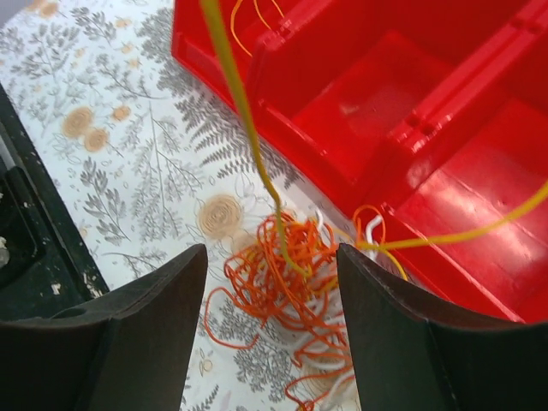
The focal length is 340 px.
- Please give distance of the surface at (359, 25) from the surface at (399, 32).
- ~5.4 centimetres
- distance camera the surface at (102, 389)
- ~6.4 centimetres
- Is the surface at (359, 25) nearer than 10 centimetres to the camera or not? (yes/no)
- no
